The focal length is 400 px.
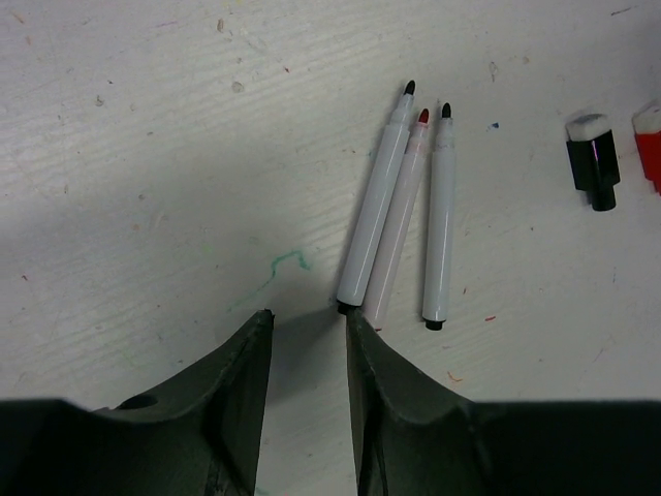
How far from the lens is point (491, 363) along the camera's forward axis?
0.608 feet

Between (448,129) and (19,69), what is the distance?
0.139m

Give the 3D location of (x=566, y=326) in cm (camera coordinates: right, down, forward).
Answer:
(11.1, 3.6, 19.2)

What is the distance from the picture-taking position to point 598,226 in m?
0.184

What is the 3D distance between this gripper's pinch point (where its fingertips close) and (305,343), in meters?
0.016

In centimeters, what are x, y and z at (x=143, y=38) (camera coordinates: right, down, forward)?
(-5.9, -6.5, 12.1)

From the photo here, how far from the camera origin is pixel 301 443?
16.8cm

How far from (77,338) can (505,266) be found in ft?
0.551

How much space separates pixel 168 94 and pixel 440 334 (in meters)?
0.139

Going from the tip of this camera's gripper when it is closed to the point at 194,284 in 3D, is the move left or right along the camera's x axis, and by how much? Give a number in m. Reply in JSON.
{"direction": "left", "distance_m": 0.042}

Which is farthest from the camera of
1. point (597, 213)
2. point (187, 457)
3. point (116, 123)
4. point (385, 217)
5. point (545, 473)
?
point (597, 213)

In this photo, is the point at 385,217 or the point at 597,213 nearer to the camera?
the point at 385,217

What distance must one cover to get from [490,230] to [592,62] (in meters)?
0.080

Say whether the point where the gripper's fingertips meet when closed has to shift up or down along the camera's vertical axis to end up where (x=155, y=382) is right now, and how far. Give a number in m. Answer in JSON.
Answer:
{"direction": "down", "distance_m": 0.024}

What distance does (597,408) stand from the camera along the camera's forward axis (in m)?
0.034

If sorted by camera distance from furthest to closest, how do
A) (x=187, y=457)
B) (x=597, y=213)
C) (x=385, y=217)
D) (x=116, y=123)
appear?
(x=597, y=213) → (x=385, y=217) → (x=116, y=123) → (x=187, y=457)

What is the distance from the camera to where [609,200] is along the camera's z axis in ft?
0.556

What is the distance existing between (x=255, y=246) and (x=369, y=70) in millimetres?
74

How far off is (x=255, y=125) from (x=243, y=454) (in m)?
0.099

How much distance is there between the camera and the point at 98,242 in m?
0.131

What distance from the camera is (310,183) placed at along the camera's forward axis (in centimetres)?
14.5

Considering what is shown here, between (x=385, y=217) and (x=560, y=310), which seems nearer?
(x=385, y=217)

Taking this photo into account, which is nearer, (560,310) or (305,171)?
(305,171)

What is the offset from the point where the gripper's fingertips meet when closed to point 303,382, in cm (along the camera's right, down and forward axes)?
(-0.6, 2.9, 1.4)

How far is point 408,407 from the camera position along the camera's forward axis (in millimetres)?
67

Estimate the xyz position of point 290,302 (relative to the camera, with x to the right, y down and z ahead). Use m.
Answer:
(-0.018, 0.019, 0.153)

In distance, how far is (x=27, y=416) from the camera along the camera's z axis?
0.106 ft
